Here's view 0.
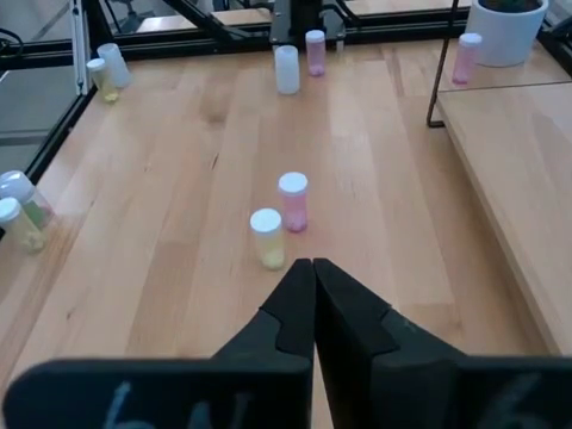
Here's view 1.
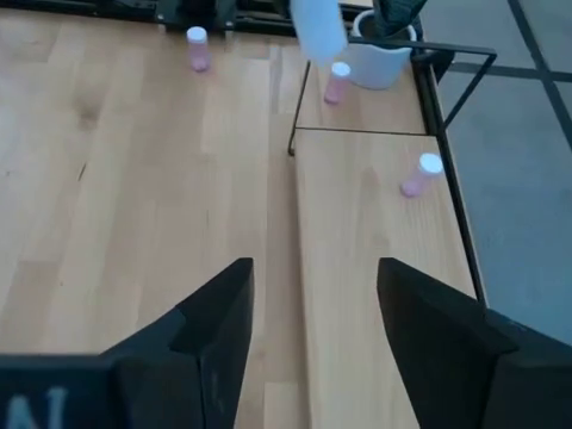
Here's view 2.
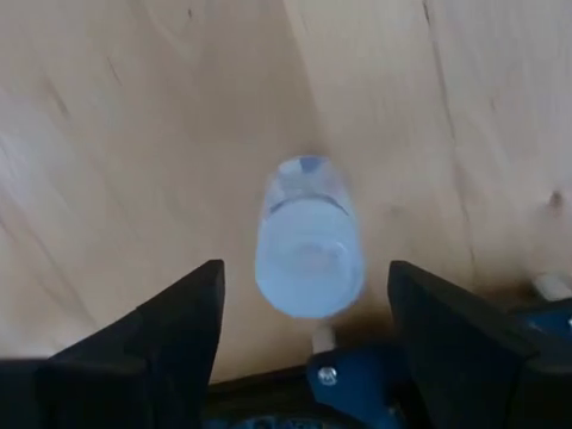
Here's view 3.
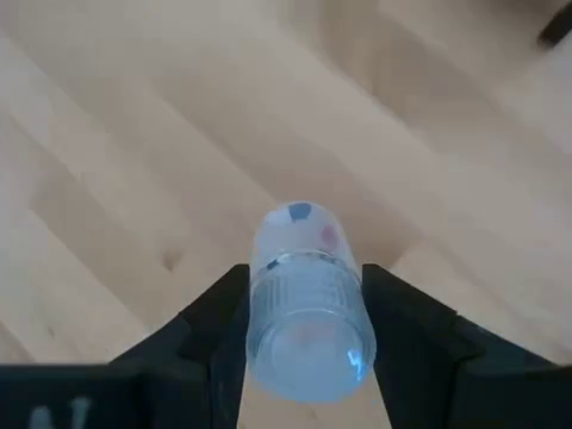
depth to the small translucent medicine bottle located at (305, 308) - 3.4 in
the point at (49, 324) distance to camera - 12.9 in
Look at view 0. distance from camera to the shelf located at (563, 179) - 14.0 in
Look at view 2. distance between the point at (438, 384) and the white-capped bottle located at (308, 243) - 1.8 in
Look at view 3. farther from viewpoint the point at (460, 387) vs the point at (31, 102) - the point at (31, 102)
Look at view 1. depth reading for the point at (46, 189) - 18.5 in
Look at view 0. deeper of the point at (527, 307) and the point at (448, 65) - the point at (448, 65)
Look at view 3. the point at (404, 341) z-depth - 3.2 in
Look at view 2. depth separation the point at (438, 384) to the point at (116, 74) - 2.5 in
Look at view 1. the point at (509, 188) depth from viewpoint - 66.2 in
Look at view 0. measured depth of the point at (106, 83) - 23.1 in
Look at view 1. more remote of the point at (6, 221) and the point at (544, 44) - the point at (544, 44)
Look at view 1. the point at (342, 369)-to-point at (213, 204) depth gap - 4.4 in
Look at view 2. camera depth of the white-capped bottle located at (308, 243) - 4.1 in
